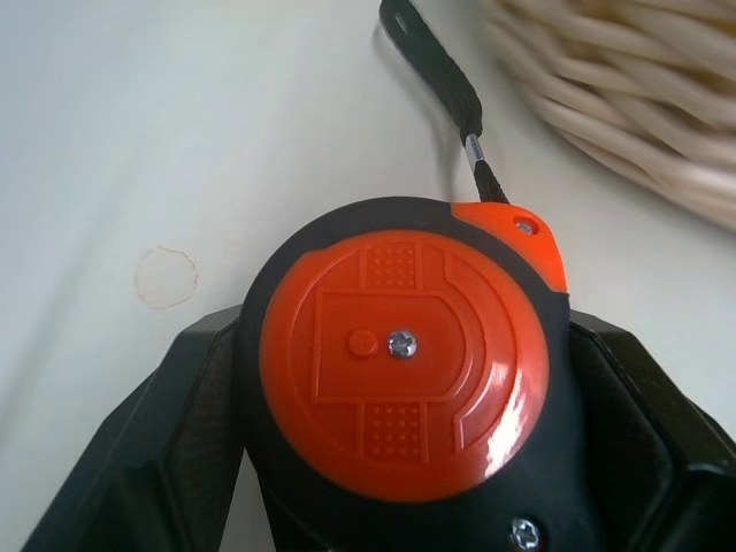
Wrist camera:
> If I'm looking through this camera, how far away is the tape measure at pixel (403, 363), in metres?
It's about 0.070 m away.
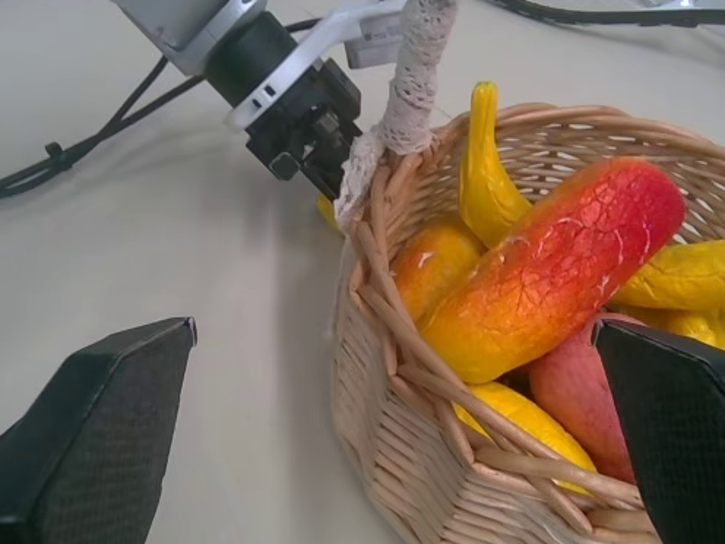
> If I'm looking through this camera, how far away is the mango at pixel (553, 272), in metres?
It's about 0.204 m away.
